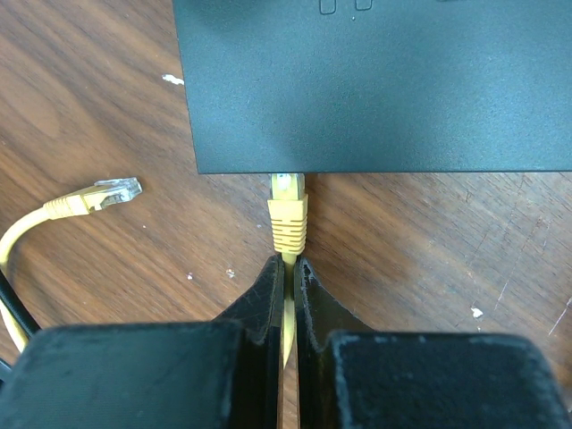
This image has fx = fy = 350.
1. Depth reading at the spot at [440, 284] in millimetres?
140 mm
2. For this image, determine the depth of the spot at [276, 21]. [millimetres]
96 mm
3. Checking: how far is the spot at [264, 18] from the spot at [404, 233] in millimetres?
89 mm
